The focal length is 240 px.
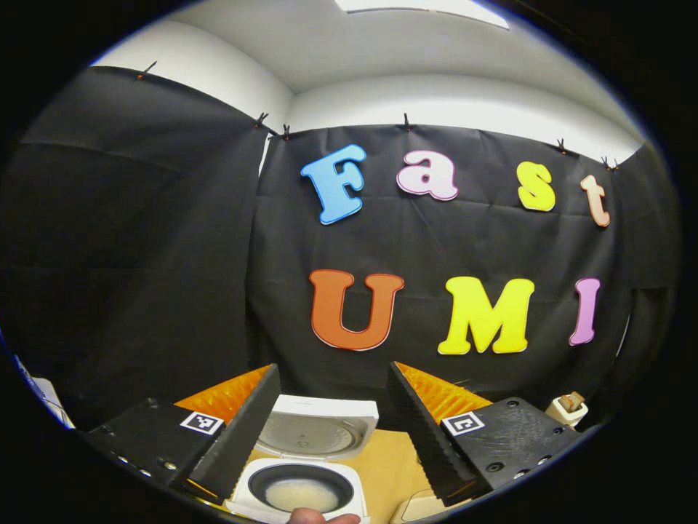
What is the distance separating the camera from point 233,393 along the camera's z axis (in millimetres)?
92

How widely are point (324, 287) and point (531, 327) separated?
71.6 cm

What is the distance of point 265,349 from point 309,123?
1.153 metres

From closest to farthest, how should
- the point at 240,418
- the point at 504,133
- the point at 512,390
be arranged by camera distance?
the point at 240,418
the point at 512,390
the point at 504,133

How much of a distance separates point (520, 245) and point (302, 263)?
2.433 ft

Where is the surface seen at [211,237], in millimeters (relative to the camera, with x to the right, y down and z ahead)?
(-441, -90, 648)

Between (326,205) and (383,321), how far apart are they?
1.579 feet

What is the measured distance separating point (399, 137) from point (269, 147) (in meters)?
0.564

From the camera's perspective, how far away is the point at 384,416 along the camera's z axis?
1.971 feet

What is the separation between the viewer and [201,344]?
58.1 cm

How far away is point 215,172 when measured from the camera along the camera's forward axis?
2.127ft

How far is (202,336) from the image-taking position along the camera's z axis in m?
0.591

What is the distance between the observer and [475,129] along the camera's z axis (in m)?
0.705

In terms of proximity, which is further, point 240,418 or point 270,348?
point 270,348

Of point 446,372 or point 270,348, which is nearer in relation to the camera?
point 446,372

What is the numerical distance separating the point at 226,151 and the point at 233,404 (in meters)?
0.893

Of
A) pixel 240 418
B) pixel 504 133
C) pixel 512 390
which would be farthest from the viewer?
pixel 504 133

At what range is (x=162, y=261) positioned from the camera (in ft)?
1.668

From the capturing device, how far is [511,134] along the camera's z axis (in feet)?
2.335

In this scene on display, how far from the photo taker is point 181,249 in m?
0.561

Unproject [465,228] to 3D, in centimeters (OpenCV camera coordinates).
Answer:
(37.4, -12.2, 66.9)

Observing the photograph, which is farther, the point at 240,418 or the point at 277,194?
the point at 277,194

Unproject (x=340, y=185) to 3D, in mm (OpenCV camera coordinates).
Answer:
(-28, -310, 792)
